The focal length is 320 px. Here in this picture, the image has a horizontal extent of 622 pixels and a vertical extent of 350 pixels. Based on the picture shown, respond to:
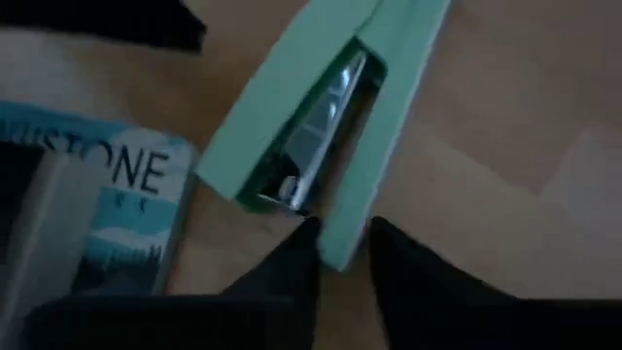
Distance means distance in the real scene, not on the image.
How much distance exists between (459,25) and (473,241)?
0.081 m

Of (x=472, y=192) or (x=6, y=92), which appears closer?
(x=472, y=192)

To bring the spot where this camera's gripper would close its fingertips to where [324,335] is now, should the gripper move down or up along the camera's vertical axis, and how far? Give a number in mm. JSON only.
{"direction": "down", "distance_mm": 33}

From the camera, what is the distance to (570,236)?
0.315ft

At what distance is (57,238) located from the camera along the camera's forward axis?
0.092 m

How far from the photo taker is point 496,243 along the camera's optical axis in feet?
0.323

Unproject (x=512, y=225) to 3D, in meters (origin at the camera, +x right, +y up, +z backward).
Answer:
(0.063, -0.016, -0.099)

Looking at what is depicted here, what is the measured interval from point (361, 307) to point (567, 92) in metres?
0.102

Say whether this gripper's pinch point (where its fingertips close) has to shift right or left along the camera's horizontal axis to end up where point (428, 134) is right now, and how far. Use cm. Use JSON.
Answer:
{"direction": "right", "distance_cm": 3.0}

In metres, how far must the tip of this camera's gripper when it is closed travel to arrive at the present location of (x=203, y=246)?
0.049

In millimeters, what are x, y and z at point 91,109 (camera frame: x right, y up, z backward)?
(-94, 28, -132)

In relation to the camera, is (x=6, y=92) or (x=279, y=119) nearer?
(x=279, y=119)

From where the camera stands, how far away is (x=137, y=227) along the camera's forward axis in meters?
0.102

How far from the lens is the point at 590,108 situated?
10.5cm

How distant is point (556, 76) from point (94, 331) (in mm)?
143

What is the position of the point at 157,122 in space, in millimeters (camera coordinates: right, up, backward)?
(-62, 21, -125)

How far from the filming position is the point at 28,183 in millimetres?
86

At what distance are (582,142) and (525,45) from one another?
0.131ft

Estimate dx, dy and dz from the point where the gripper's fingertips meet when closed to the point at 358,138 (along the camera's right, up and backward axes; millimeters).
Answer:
(6, 32, -3)

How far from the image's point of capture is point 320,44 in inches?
3.52

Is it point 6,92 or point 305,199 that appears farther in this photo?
point 6,92

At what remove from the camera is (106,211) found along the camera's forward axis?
104 mm

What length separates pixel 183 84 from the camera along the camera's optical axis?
128 mm

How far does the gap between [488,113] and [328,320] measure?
0.292ft

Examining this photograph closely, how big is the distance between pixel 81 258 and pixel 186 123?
58 millimetres
